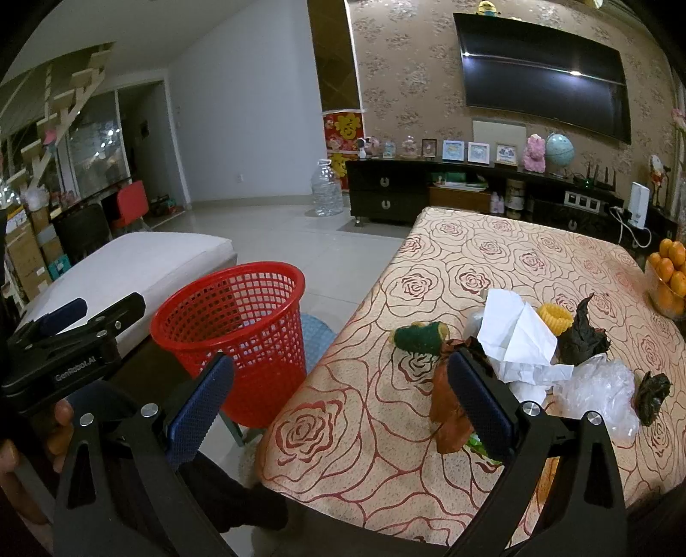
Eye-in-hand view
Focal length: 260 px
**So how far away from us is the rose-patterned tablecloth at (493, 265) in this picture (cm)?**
41.8 cm

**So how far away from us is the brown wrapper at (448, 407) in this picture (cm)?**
19.5 cm

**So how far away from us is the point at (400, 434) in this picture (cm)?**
20.3 cm

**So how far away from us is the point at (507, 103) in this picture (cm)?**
106.8 cm

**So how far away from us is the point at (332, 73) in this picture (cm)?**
154.2 cm

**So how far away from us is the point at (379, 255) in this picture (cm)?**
134.6 cm

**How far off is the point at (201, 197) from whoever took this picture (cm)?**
304.1 cm

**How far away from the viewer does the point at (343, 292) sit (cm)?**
111.4 cm

